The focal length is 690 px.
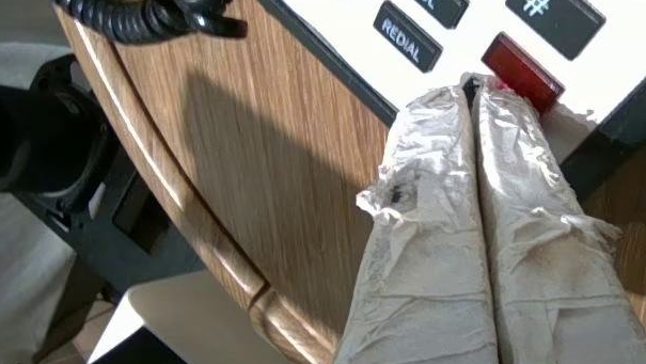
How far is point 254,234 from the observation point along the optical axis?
0.25 m

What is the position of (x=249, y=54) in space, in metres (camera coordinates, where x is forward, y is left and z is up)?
(0.216, 0.022, 0.039)

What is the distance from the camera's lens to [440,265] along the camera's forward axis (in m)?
0.09

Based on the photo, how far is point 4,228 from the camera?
3.185 feet

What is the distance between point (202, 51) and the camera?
23.2cm

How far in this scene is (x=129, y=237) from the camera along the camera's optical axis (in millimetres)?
591

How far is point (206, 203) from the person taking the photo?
267mm

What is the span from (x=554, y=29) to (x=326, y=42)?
0.186 ft

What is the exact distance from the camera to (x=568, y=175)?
11.4cm

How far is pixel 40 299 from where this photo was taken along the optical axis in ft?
4.14

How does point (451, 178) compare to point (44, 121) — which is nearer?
point (451, 178)

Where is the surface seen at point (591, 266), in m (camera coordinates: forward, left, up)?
(0.082, -0.033, -0.011)

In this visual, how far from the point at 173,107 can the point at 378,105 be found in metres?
0.13

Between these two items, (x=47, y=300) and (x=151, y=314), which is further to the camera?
(x=47, y=300)

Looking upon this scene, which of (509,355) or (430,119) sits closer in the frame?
(509,355)

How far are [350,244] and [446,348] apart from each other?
14.6 cm

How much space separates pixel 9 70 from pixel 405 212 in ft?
2.04

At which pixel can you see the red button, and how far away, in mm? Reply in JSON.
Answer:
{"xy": [521, 69], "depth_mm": 110}
